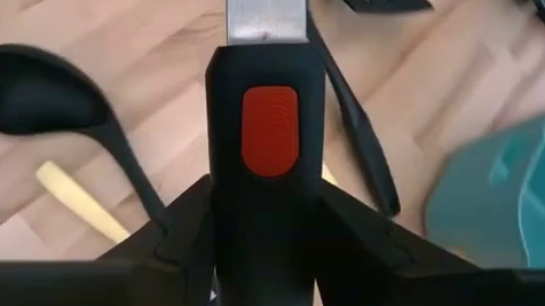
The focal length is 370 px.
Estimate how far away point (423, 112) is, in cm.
44.0
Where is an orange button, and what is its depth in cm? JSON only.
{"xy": [270, 118], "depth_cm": 7.9}
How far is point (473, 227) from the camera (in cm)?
33.6
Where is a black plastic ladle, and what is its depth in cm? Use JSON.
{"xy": [33, 95], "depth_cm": 27.9}
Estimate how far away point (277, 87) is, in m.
0.078
